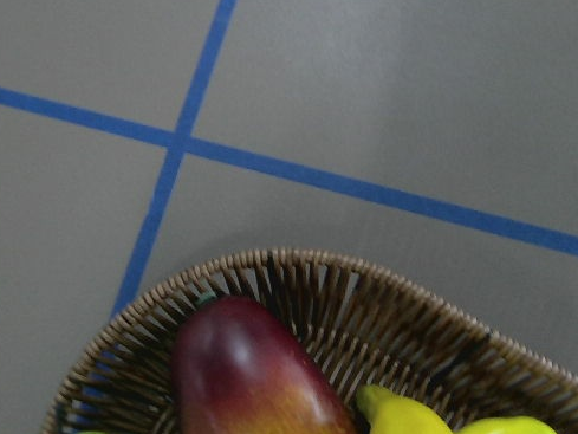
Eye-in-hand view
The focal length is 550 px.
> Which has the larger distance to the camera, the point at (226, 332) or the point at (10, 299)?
The point at (10, 299).
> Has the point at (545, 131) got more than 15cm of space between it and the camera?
Yes.
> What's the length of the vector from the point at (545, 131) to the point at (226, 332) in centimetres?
19.3cm.
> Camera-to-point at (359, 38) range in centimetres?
29.6cm.
